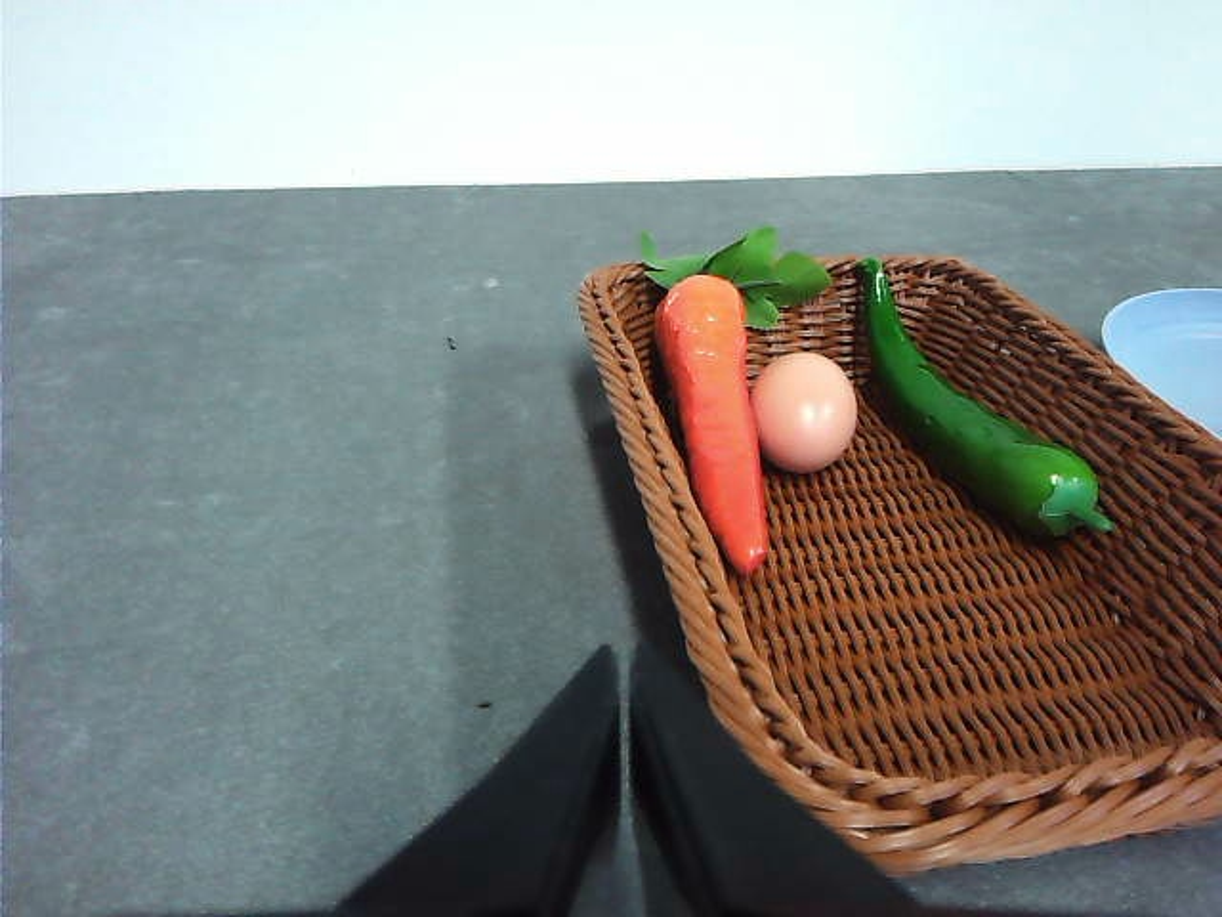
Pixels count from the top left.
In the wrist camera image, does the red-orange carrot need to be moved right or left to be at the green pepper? Right.
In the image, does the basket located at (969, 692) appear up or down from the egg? Down.
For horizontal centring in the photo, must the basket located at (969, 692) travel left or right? Left.
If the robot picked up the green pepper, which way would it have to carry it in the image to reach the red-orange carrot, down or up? Up.
